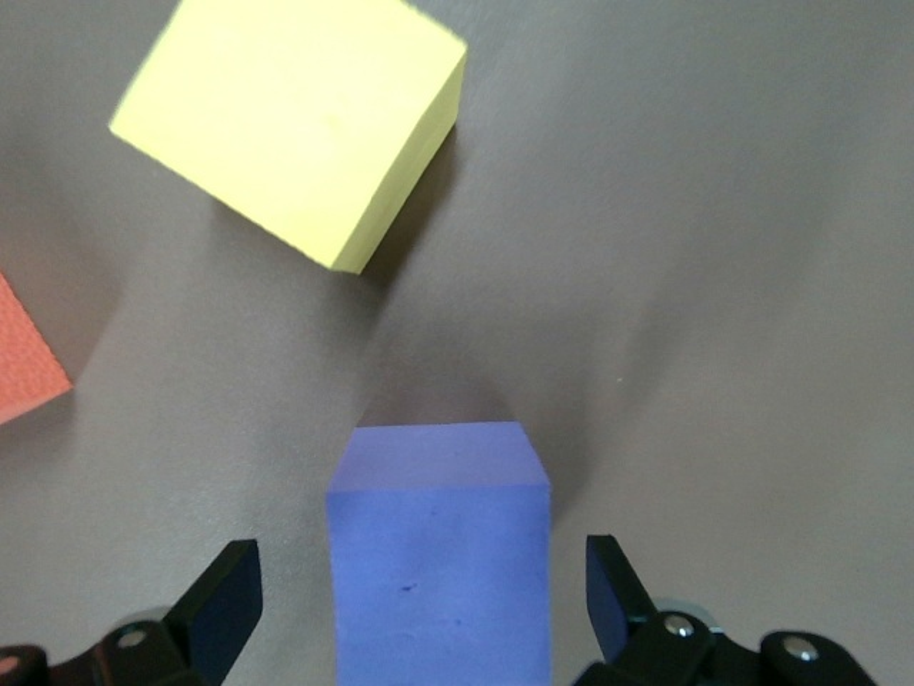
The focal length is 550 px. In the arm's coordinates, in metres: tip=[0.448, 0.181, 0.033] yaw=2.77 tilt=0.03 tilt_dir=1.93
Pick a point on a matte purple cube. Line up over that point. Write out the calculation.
Matte purple cube: at (437, 563)
Spot straight below the gripper: (424, 546)
Gap right in the picture ≈ 0.005 m
Gap up in the picture ≈ 0.006 m (as if seen from straight overhead; perspective puts the point's pixel below the landing spot)
Picture right, in the arm's axes = (cos(yaw), sin(yaw)) = (cos(2.77), sin(2.77)) = (-0.932, 0.363)
Picture up, in the arm's axes = (-sin(yaw), cos(yaw)) = (-0.363, -0.932)
Move = gap right * picture right + gap up * picture up = 0.005 * (-0.932, 0.363) + 0.006 * (-0.363, -0.932) = (-0.007, -0.004) m
Goal = tip + move = (0.448, 0.181) + (-0.007, -0.004) = (0.441, 0.177) m
Length of the move = sqrt((-0.007)^2 + (-0.004)^2) = 0.008 m
Lined up already (within 0.02 m)? 0.008 < 0.02, so yes
